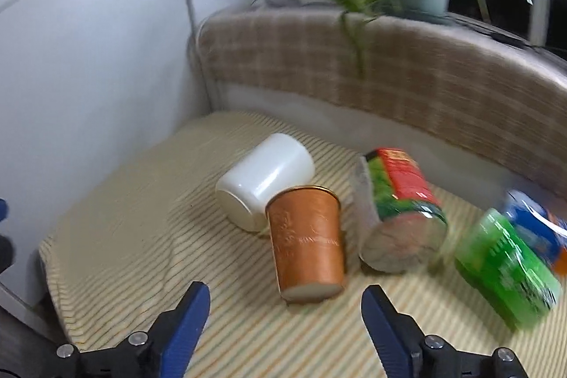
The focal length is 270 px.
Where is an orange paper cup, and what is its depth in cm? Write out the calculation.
Pixel: (303, 215)
Edges: (301, 186), (310, 302)
Apparent span = √((310 − 301)² + (302 − 186)²) = 116 px
Actual span ≈ 10.1 cm
Depth = focal length × actual span / apparent span = 270 × 10.1 / 116 = 23.5 cm
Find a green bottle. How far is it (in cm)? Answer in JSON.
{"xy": [493, 258], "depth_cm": 18.6}
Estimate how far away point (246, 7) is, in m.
0.502
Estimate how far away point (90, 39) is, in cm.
30.3
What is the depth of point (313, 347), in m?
0.207
